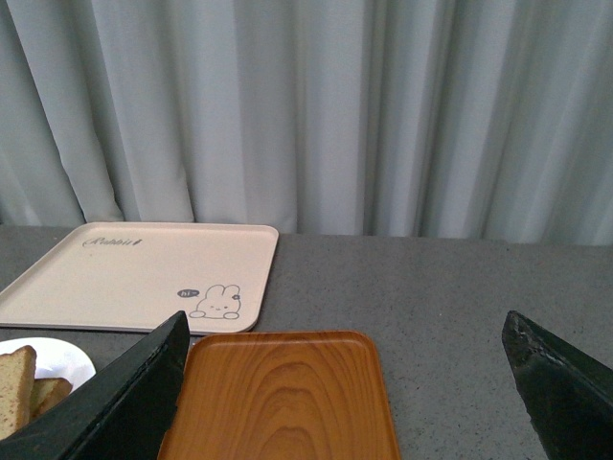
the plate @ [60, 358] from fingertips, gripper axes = Left by 11.1 inches, down by 10.2 inches, forward by 8.5 inches.
